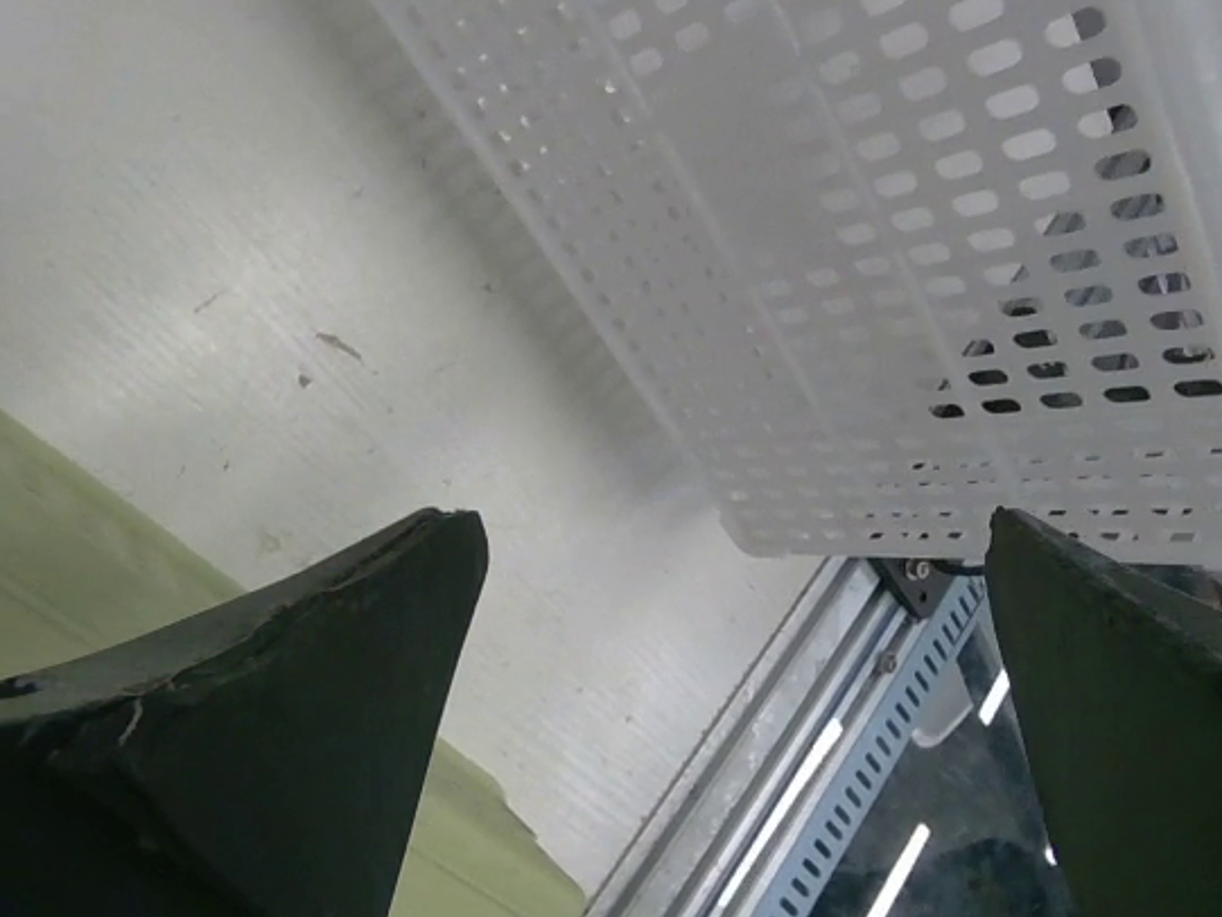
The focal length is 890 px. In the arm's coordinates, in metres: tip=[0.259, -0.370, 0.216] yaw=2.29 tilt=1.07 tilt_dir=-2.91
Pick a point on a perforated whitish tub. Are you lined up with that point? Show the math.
Perforated whitish tub: at (965, 195)
Where the gripper would land if lowered vertically: (358, 476)
Gap right in the image: about 0.071 m
Gap up in the image: about 0.069 m
Image right, in the arm's axes = (cos(yaw), sin(yaw)) = (cos(2.29), sin(2.29)) = (-0.659, 0.752)
Image up, in the arm's axes = (-sin(yaw), cos(yaw)) = (-0.752, -0.659)
Move = gap right * image right + gap up * image up = 0.071 * (-0.659, 0.752) + 0.069 * (-0.752, -0.659) = (-0.099, 0.008) m
Target = tip + move = (0.259, -0.370) + (-0.099, 0.008) = (0.160, -0.362) m
Length of the move = sqrt((-0.099)^2 + 0.008^2) = 0.099 m
Lined up (within 0.02 m)? 0.099 >= 0.02, so no
